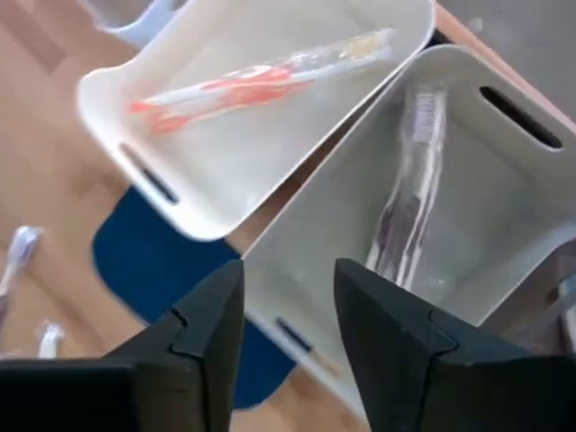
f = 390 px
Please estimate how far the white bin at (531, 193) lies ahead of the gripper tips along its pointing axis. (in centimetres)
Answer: 16.5 cm along the approach axis.
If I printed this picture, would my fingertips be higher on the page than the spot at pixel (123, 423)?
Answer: Yes.
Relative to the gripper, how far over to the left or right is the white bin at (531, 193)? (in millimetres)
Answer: Approximately 180 mm to the right.
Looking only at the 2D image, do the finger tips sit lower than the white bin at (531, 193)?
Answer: Yes.
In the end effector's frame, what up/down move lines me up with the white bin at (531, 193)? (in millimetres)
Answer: Go 28 mm down.
